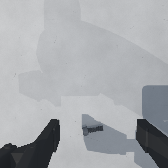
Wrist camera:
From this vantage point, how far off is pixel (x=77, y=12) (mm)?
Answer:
It's roughly 211 millimeters from the lens.
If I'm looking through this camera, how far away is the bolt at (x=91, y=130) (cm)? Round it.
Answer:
About 22 centimeters.
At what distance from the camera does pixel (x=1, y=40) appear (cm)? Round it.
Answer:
Approximately 21 centimeters.
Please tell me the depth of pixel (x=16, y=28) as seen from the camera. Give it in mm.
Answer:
Somewhere near 211 millimeters.
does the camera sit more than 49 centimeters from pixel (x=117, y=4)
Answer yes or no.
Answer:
no
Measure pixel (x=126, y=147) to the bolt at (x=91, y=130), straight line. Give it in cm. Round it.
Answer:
It's about 6 centimeters.
